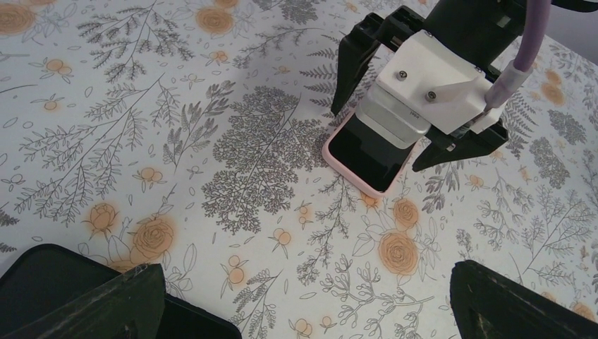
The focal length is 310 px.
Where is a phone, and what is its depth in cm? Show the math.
Location: (368, 160)
Edges: (332, 135), (398, 174)
Span in the image = sqrt((398 - 332)**2 + (174 - 135)**2) = 77 px
Real span ~ 7.4 cm
Distance from the camera = focal length * real span / span in the image = 310 * 7.4 / 77 = 29.8 cm
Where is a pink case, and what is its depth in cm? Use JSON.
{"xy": [364, 187], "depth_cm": 28.3}
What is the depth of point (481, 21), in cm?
19.0
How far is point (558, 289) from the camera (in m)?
0.301
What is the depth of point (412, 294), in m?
0.259
